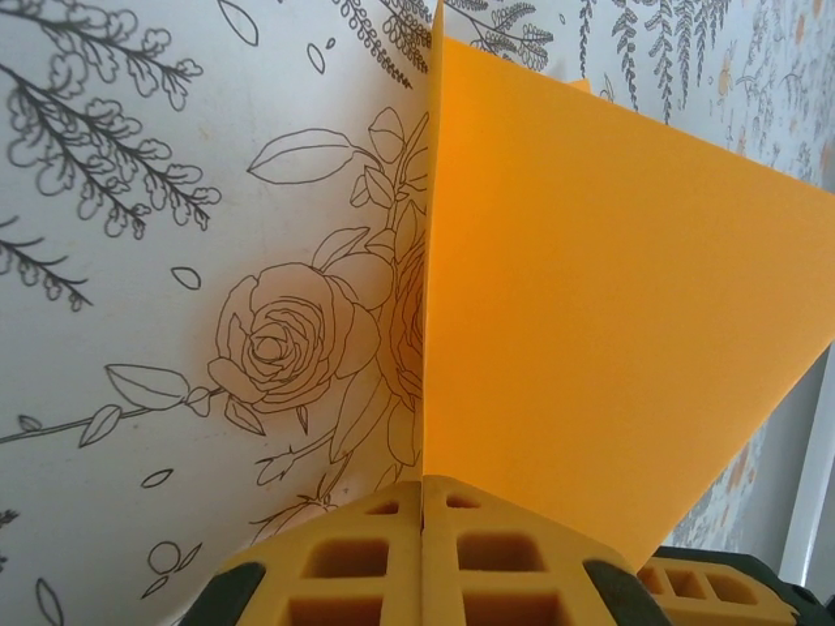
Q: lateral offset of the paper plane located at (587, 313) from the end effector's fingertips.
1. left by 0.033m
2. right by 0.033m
2
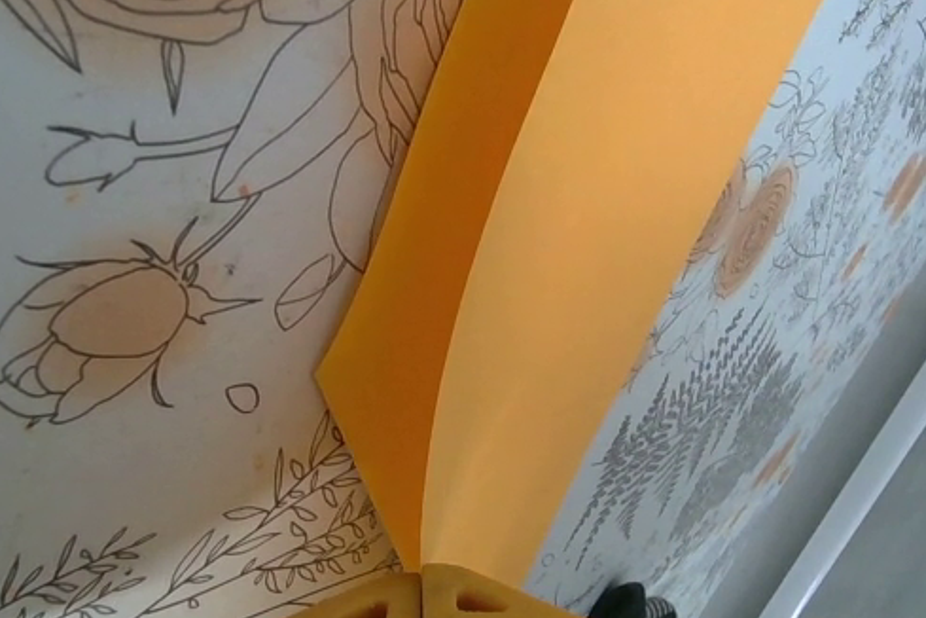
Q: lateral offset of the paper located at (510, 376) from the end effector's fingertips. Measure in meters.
Right by 0.013m
